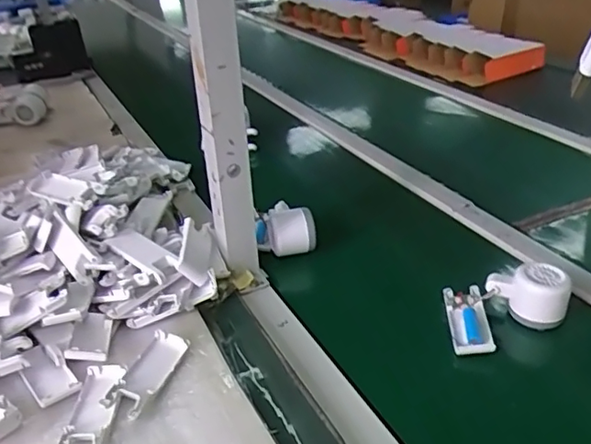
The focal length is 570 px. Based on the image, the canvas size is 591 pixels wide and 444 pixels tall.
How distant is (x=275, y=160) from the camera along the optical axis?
1.13 metres

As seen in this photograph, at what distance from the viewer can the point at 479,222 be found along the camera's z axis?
2.686ft

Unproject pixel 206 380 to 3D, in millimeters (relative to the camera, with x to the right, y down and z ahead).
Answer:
(-87, 154, 560)

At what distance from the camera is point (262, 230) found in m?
0.80

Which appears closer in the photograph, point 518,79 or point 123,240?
point 123,240

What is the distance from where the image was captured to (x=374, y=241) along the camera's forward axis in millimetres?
989

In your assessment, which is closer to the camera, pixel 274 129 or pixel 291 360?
pixel 291 360

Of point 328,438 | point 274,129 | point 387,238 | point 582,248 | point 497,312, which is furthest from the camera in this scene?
point 274,129

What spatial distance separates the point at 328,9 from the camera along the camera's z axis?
1852 mm

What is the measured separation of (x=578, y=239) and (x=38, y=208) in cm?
70.3

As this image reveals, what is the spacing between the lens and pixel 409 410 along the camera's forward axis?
68.0 centimetres

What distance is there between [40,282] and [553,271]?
54.0cm

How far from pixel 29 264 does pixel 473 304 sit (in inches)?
19.19

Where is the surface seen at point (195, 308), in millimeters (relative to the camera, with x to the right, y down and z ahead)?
(-110, 95, 629)

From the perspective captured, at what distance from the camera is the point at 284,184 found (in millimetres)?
1178

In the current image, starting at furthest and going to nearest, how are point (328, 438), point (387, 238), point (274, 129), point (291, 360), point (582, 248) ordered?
point (274, 129), point (387, 238), point (582, 248), point (291, 360), point (328, 438)

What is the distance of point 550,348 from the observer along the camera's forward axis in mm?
629

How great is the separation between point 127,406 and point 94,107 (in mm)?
887

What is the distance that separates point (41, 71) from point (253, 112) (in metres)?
0.60

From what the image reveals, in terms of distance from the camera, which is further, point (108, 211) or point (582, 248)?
point (582, 248)

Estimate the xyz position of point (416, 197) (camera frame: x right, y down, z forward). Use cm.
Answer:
(19.2, -3.9, 91.5)

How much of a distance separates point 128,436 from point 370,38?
56.49 inches

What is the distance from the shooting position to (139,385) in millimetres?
533
